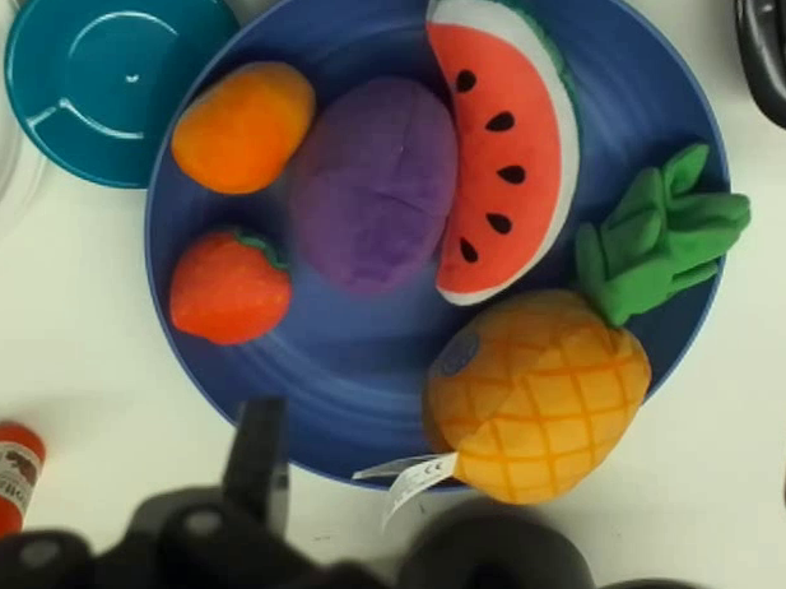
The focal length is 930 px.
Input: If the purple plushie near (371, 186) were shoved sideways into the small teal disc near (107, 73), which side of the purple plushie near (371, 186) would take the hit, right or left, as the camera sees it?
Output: Left
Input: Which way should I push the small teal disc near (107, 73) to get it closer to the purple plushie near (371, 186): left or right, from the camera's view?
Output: Right
